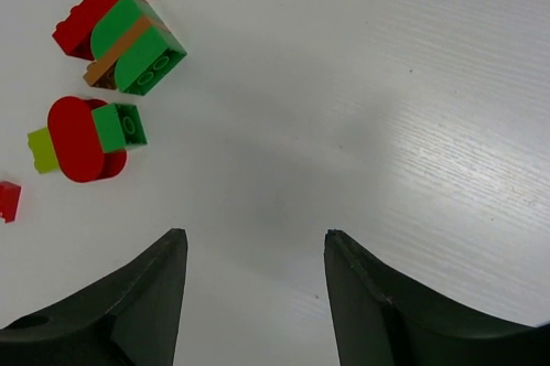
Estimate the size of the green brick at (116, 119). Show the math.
Actual size ~ 3.2 cm
Endpoints: (112, 104), (125, 148)
Size in the image = sqrt((125 - 112)**2 + (148 - 104)**2) = 46 px
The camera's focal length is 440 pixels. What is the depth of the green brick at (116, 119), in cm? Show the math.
Depth = focal length * actual size / size in the image = 440 * 3.2 / 46 = 30.6 cm
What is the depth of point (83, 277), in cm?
35.4
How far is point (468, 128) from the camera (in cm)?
27.4
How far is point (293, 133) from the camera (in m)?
0.301
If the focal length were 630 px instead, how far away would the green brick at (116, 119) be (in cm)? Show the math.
Depth = focal length * actual size / size in the image = 630 * 3.2 / 46 = 43.8 cm
